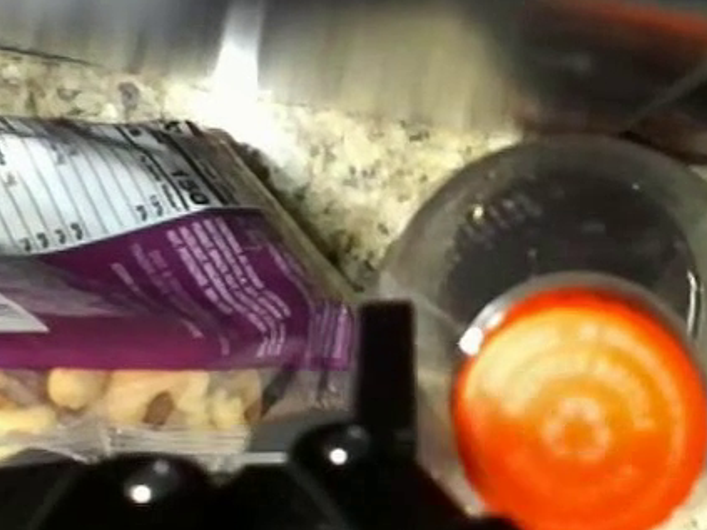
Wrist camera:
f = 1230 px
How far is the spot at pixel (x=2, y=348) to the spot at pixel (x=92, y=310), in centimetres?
Around 3.1 centimetres.

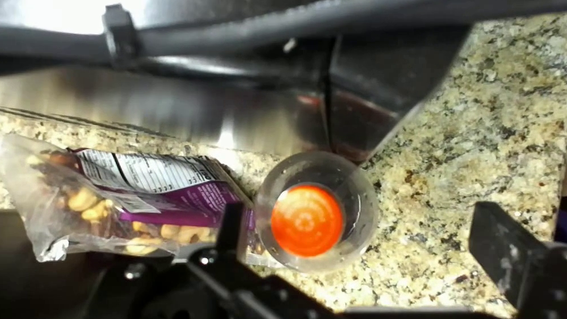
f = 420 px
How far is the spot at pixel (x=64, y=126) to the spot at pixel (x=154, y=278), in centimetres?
Around 38.0 centimetres.

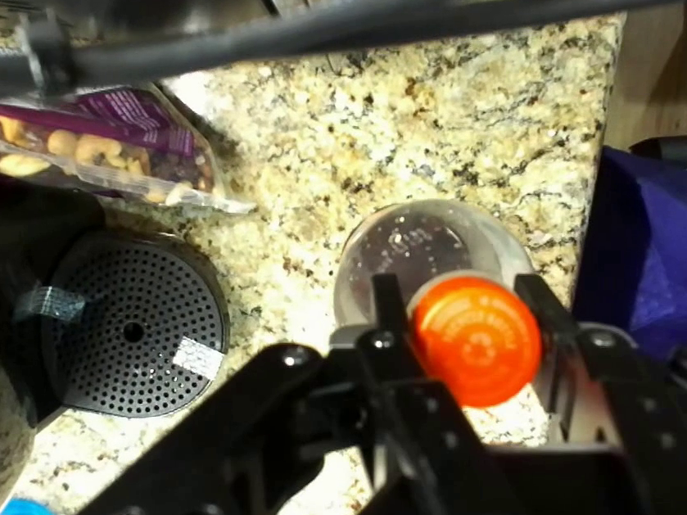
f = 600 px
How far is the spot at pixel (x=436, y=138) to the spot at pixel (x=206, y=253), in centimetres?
Around 17.6 centimetres.

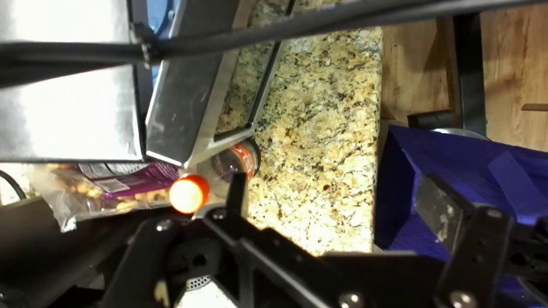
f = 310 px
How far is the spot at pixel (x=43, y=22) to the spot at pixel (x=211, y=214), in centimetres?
Around 15.7 centimetres.

